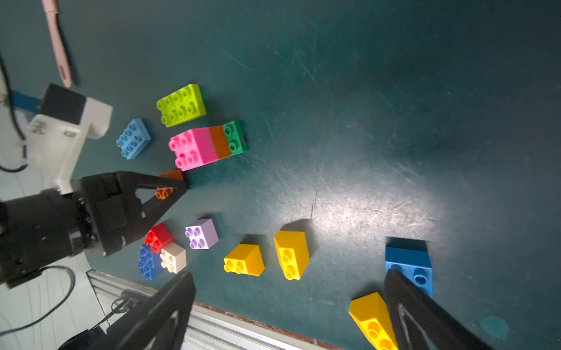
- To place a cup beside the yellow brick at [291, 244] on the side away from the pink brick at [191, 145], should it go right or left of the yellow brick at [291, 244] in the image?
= right
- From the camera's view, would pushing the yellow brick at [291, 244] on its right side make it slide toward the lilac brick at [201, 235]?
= yes
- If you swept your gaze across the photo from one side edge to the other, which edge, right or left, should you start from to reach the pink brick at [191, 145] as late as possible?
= right
